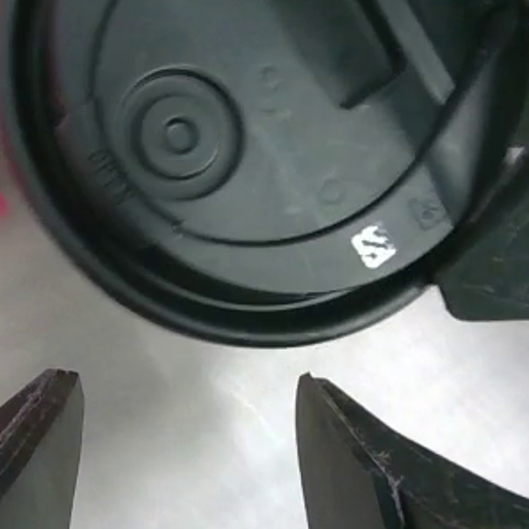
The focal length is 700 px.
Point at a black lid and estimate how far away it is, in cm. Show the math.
Pixel: (262, 77)
Endpoints: (0, 111), (517, 111)
Span in the image = 517 − 0 = 517 px
Real span ≈ 7.7 cm
Depth = focal length × real span / span in the image = 700 × 7.7 / 517 = 10.4 cm
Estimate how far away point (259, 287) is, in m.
0.10
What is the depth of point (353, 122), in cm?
10.0
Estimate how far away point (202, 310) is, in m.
0.11
